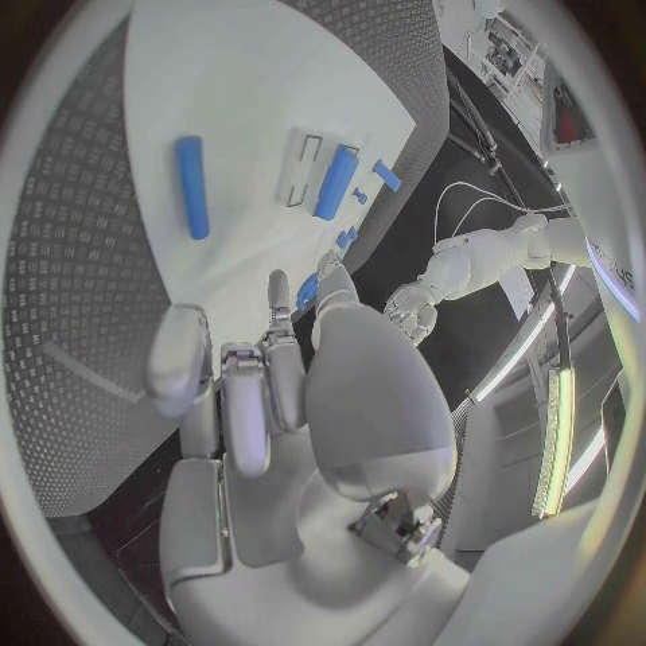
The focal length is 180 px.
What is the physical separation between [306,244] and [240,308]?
118 mm

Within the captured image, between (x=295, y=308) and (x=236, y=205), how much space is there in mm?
311

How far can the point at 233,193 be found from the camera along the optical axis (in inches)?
4.38

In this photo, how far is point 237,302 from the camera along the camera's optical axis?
213 millimetres

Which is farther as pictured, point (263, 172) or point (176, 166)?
point (263, 172)

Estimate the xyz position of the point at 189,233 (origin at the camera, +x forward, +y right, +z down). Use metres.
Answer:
(0.103, -0.089, -0.050)

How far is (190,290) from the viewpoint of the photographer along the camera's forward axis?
13.7 cm

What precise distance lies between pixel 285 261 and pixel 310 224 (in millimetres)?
53

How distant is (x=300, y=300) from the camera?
0.373 m

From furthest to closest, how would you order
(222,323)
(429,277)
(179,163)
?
(429,277), (222,323), (179,163)

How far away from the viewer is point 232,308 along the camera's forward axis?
213 mm

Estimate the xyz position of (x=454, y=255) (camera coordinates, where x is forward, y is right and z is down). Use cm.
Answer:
(31.0, 29.1, -11.5)

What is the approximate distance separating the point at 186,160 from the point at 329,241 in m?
0.263

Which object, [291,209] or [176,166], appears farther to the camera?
[291,209]

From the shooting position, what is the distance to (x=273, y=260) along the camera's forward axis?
0.713 feet

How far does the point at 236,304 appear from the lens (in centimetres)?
21.5

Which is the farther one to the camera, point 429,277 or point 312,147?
point 429,277

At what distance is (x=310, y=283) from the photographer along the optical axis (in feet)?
1.177

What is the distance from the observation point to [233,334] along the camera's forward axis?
0.855ft

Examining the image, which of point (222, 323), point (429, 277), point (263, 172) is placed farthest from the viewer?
point (429, 277)

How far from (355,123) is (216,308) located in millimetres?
220

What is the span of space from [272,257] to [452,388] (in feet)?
4.070

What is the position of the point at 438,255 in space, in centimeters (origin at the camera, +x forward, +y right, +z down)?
(33.7, 26.6, -11.9)
